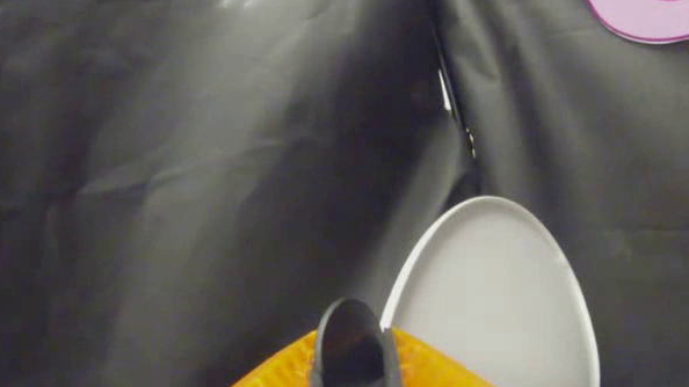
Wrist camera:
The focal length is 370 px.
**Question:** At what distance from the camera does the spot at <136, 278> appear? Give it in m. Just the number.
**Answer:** 0.340

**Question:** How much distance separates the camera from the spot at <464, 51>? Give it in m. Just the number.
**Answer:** 0.552

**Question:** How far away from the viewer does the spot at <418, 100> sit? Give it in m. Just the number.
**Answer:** 0.530

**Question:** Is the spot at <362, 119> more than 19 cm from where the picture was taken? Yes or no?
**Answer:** yes

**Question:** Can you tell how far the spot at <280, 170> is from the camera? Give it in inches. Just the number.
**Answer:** 16.2

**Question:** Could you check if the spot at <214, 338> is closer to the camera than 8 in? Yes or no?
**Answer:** no

